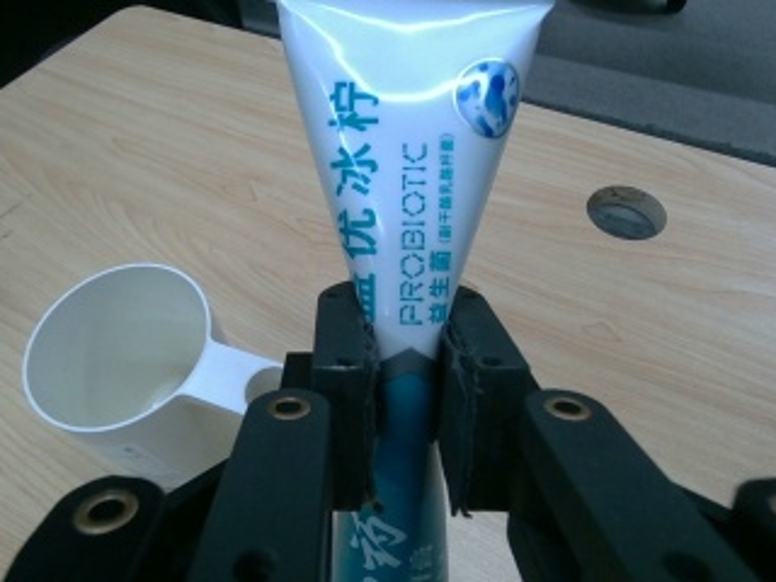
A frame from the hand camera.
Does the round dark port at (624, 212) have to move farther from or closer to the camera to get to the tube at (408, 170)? Closer.
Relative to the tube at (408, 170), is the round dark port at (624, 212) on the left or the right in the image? Right.
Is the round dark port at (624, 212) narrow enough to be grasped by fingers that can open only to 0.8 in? No.
